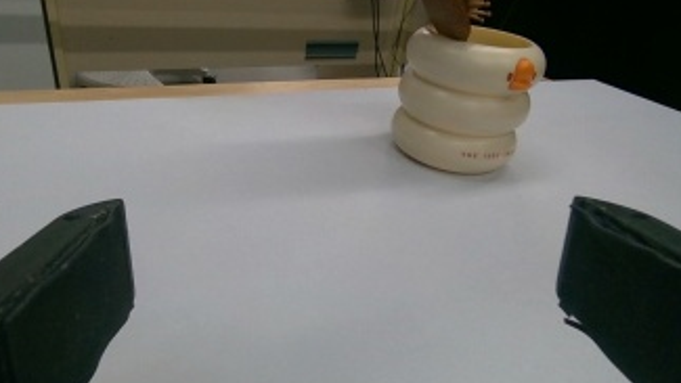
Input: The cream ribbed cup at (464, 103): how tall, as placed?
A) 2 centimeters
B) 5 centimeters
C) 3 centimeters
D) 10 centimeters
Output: D)
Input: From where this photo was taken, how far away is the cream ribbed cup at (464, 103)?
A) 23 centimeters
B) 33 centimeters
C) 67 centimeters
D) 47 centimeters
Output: B)
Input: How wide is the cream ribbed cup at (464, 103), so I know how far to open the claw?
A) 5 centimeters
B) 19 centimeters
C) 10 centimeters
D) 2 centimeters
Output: C)
